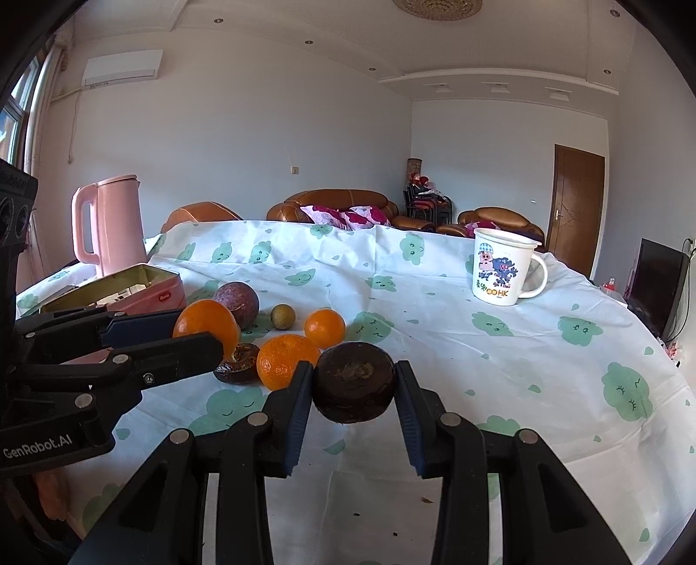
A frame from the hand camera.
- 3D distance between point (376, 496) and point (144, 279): 16.7 inches
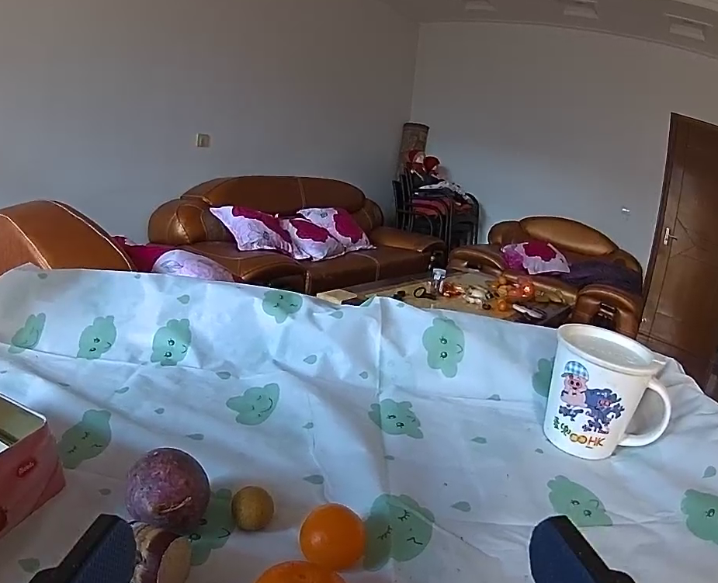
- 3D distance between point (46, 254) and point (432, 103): 167.0 inches
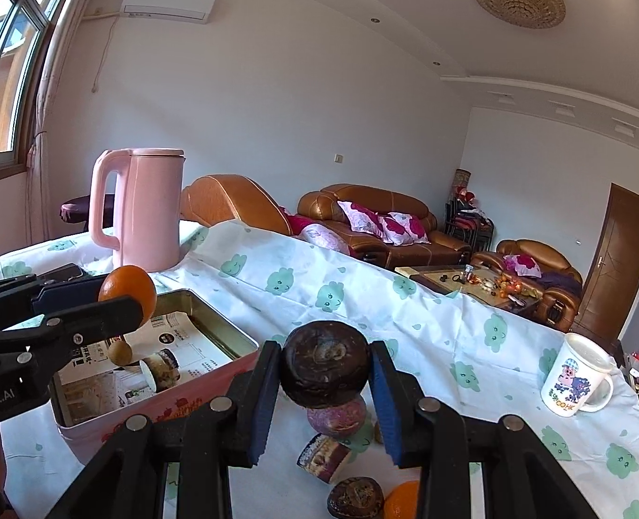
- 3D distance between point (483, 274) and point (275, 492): 94.2 inches
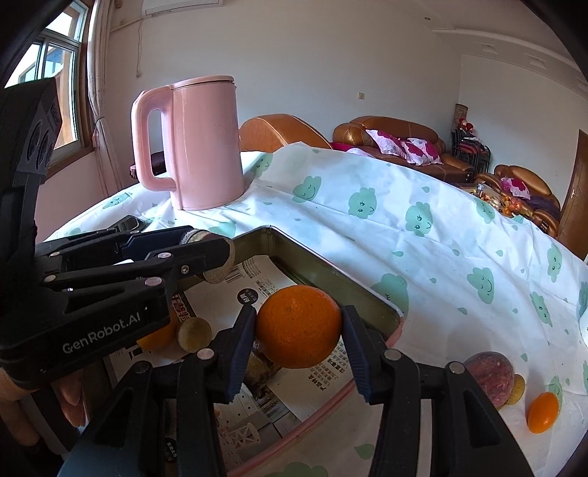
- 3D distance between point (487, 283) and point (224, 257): 11.6 inches
